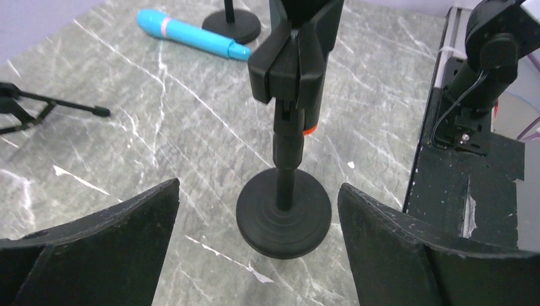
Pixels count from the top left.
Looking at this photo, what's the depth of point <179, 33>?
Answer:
49.4 centimetres
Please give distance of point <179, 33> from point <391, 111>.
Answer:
38.7 centimetres
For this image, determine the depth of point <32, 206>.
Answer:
33.3 centimetres
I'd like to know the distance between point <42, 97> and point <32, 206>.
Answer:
14.3 centimetres
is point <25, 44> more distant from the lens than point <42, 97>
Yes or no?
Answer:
yes
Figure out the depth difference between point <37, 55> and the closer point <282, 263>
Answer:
21.8 centimetres
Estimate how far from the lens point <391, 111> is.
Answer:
41.2 centimetres
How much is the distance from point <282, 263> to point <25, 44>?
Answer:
62.2 centimetres
